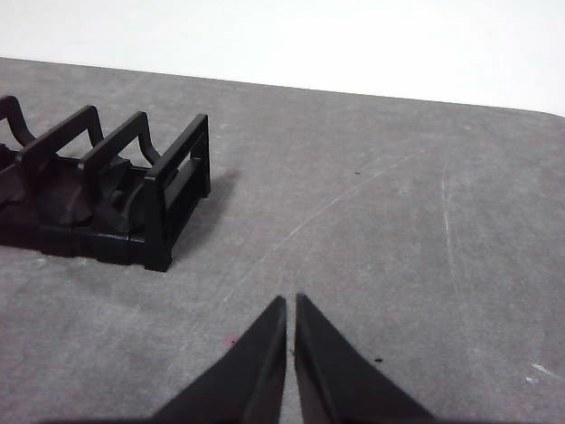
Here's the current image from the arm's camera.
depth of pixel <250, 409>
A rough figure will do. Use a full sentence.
Pixel <250, 409> has a depth from the camera of 7cm.
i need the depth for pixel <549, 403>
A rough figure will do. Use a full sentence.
From the lens, pixel <549, 403> is about 23cm away.
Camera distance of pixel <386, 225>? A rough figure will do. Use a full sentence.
In camera coordinates, pixel <386, 225> has a depth of 37cm.
